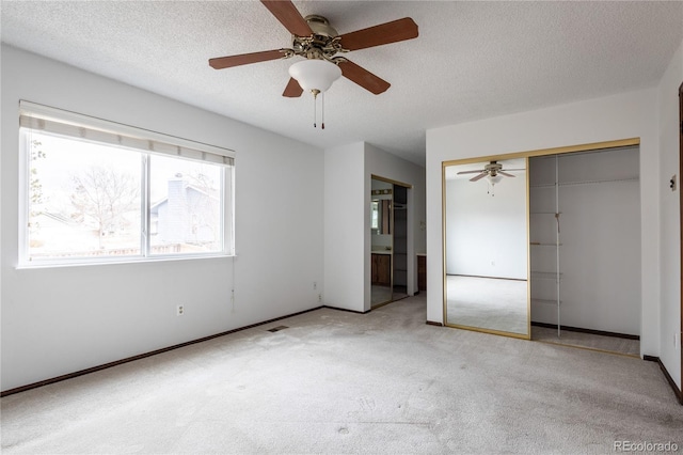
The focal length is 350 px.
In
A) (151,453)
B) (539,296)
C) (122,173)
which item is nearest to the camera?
(151,453)

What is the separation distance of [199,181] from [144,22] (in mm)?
1905

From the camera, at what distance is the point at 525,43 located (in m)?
2.48

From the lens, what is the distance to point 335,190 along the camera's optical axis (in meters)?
5.52

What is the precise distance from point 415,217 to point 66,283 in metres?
5.36

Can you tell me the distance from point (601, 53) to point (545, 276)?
2619 mm

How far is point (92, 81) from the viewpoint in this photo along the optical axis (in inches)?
118

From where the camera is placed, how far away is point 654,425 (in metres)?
2.15

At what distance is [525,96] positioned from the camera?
11.3ft

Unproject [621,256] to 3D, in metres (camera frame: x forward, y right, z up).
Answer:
(3.86, 3.12, -0.33)

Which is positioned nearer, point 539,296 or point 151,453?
point 151,453

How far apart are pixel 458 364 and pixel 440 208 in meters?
2.03

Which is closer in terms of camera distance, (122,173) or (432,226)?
(122,173)

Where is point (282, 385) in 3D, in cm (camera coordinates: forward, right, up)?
(271, -46, -123)

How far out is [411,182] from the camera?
6.56 metres

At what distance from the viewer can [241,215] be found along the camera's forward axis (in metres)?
4.27

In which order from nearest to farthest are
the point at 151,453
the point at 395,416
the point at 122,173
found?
the point at 151,453
the point at 395,416
the point at 122,173

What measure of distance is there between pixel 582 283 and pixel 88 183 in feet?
17.4

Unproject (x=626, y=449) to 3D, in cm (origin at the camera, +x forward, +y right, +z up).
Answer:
(192, 159, -123)

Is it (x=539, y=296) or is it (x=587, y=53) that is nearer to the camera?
(x=587, y=53)

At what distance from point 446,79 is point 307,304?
3.64m

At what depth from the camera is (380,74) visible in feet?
9.78

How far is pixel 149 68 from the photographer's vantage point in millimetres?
2893
